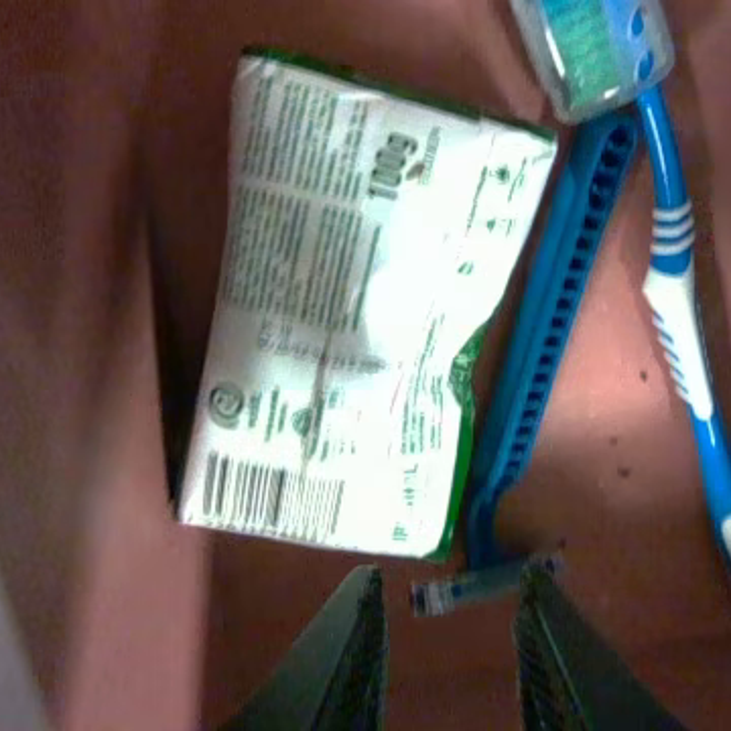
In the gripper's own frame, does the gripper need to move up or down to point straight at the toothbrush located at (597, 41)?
up

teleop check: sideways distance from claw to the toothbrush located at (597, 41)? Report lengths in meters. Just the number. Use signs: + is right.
0.027

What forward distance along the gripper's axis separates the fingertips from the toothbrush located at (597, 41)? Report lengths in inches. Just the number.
2.5

